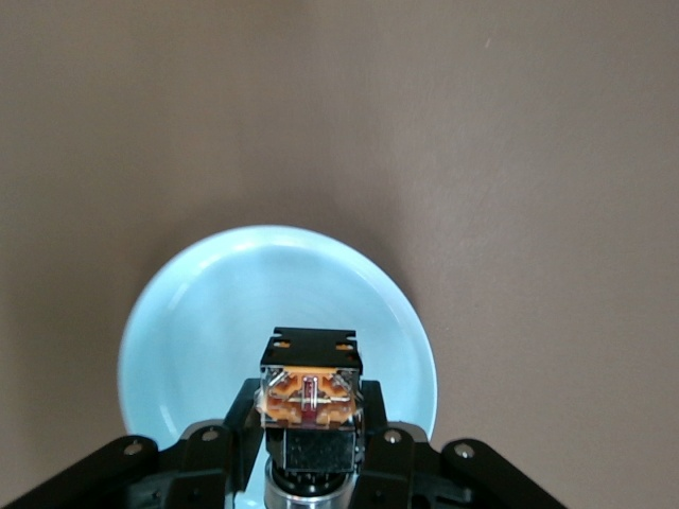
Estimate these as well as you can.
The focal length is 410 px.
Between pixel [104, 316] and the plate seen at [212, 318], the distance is 7.6 centimetres.
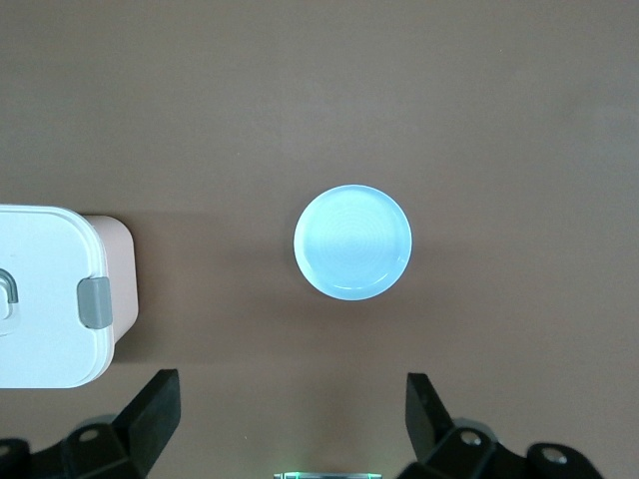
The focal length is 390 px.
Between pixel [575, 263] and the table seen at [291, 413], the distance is 54.5 centimetres.
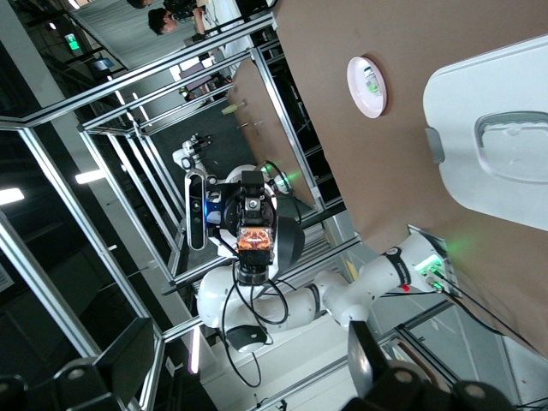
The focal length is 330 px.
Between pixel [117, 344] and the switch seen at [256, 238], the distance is 35.1 centimetres.
